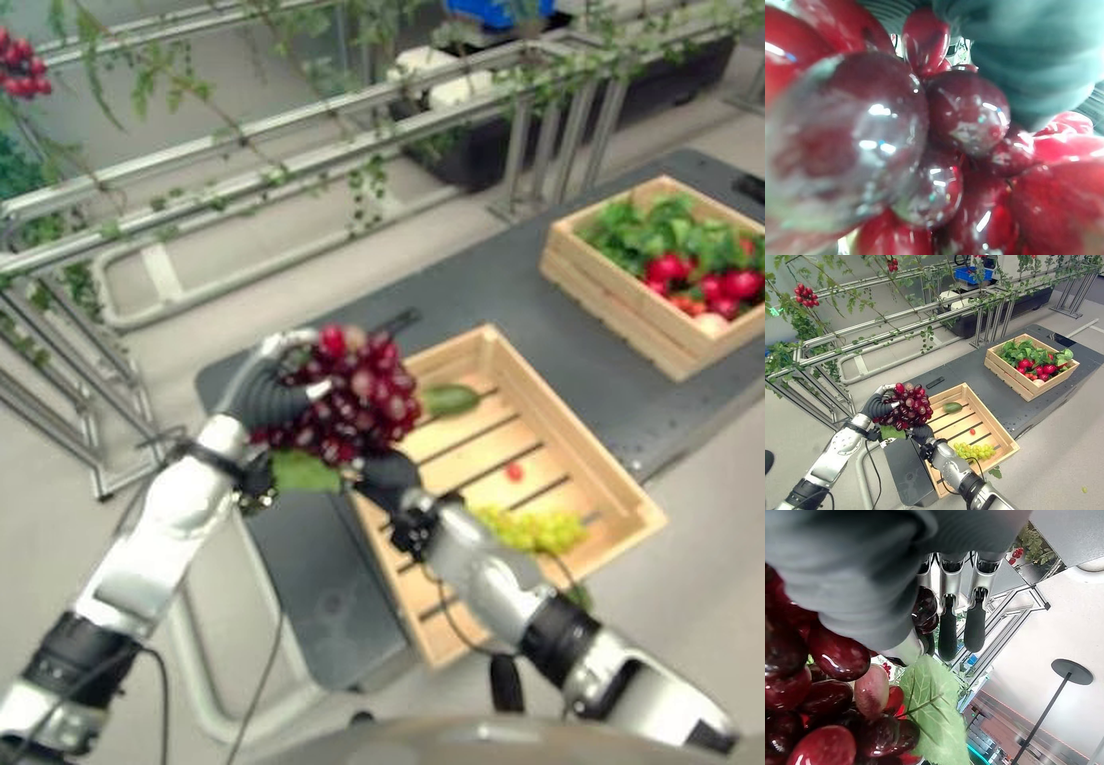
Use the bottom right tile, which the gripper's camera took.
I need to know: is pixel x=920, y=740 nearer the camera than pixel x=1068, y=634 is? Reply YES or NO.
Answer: YES.
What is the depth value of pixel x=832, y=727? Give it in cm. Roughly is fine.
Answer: 8
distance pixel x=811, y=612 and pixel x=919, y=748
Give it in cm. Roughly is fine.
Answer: 10
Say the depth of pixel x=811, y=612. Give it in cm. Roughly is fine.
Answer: 8
